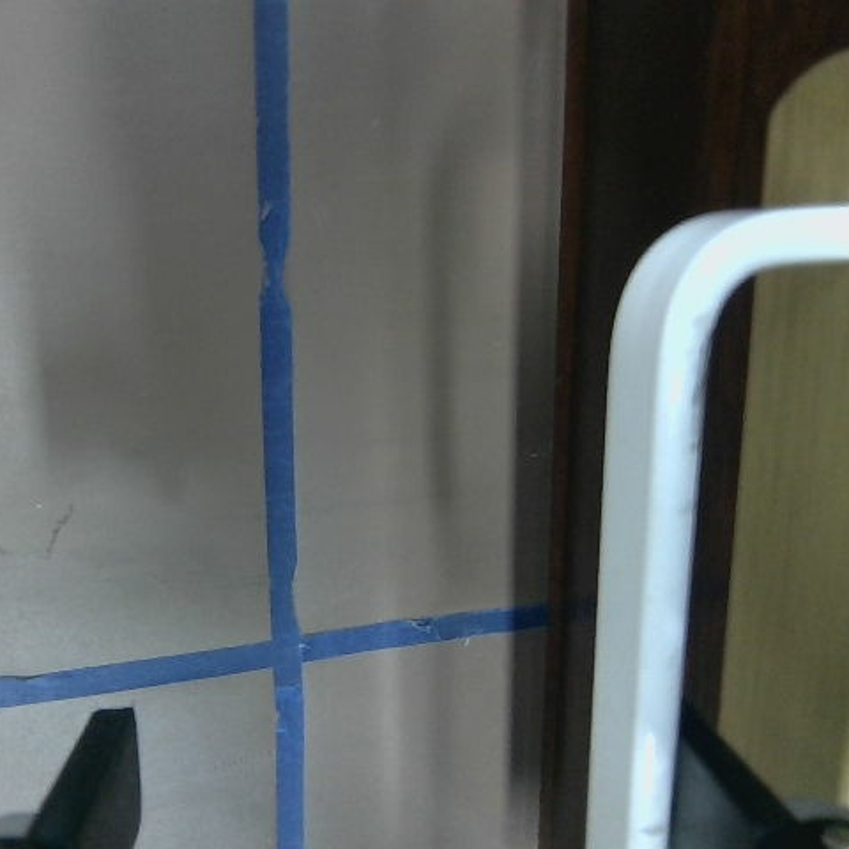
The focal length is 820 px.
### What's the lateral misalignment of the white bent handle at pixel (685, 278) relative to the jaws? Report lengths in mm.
right: 49

